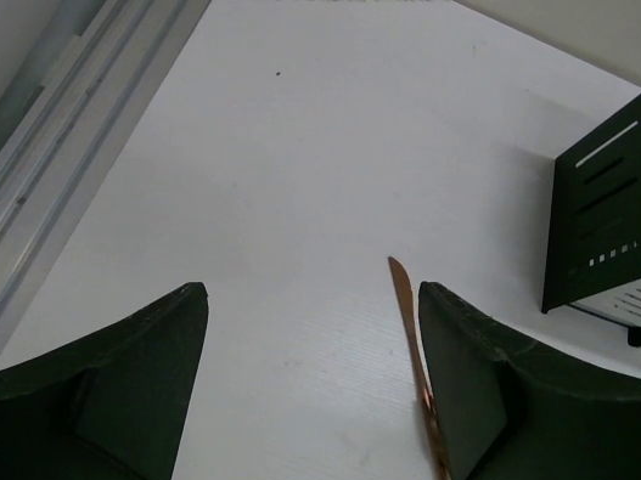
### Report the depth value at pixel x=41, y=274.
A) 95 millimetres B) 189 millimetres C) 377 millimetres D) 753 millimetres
C) 377 millimetres

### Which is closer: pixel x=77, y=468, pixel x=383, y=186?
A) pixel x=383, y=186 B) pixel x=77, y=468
B) pixel x=77, y=468

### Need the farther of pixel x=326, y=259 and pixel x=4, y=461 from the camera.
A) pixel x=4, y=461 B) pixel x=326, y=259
B) pixel x=326, y=259

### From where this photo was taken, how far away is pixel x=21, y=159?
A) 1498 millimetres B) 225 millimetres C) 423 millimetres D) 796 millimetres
C) 423 millimetres

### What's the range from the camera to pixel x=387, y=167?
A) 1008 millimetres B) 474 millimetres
B) 474 millimetres

